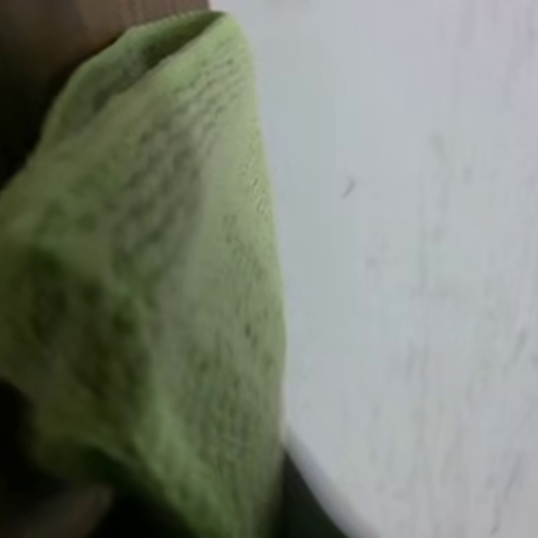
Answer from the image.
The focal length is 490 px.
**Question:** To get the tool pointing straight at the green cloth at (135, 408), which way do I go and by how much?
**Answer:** Left by 1 cm / up by 2 cm.

